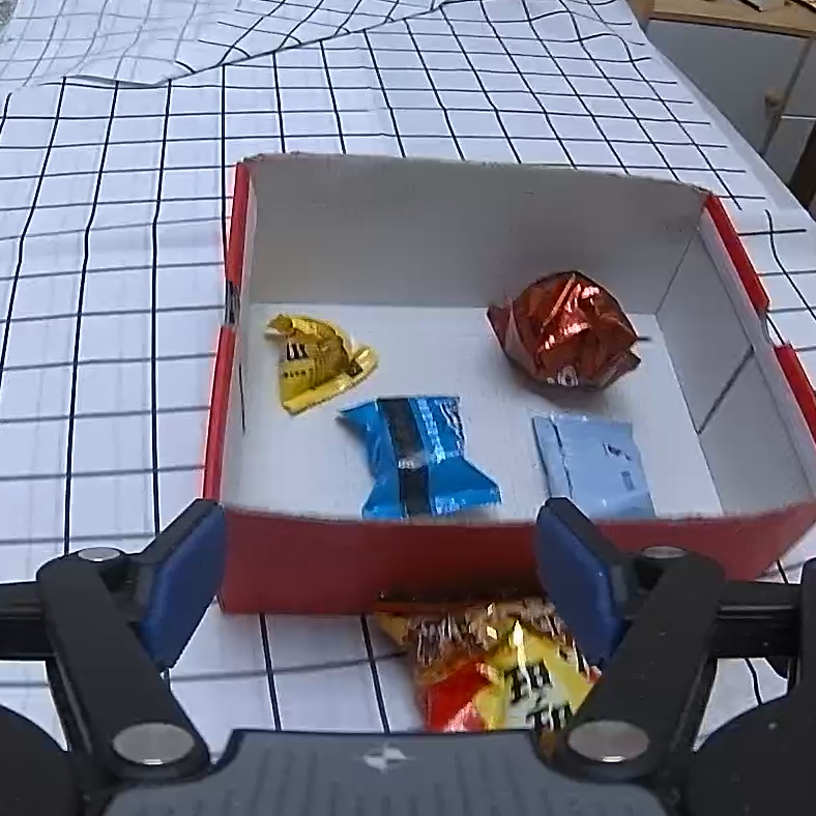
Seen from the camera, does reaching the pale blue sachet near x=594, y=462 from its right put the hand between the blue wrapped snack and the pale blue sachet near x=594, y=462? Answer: no
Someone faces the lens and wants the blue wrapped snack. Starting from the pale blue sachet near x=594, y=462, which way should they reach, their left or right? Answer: right
